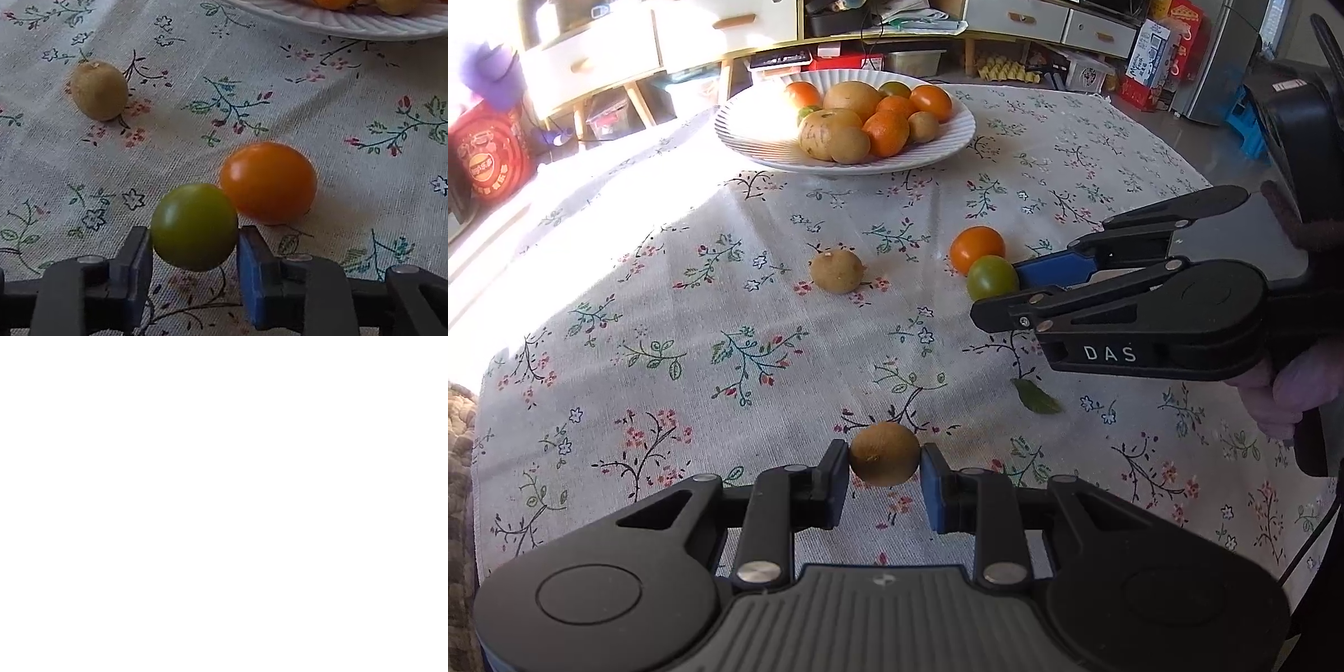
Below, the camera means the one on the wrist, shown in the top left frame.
Looking at this photo, what's the depth of the orange tomato at (x=267, y=182)? (in cm)
Answer: ~16.7 cm
Before I do anything, I need to know how wide the green tomato at (x=193, y=226) is. (in cm)
Answer: ~2.6 cm
